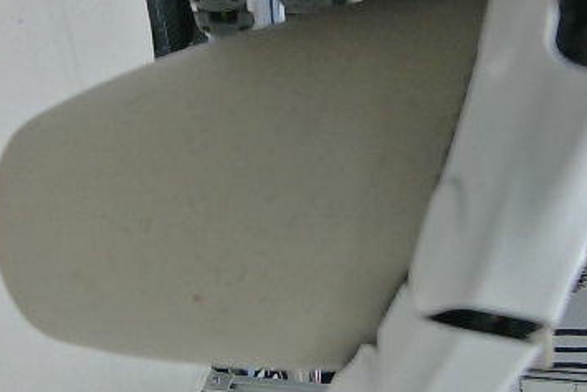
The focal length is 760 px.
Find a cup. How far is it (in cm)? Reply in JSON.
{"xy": [233, 205], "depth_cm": 11.4}
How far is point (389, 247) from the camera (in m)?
0.106
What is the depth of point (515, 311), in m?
0.091
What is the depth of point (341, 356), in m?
0.117
